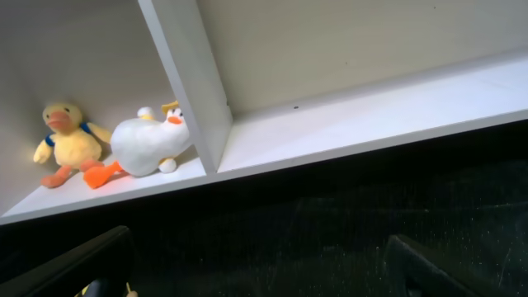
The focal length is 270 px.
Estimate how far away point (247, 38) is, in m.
0.42
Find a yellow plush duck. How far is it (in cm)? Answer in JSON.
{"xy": [76, 147], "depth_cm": 41.4}
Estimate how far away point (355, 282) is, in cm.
25.9
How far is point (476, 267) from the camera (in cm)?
24.2
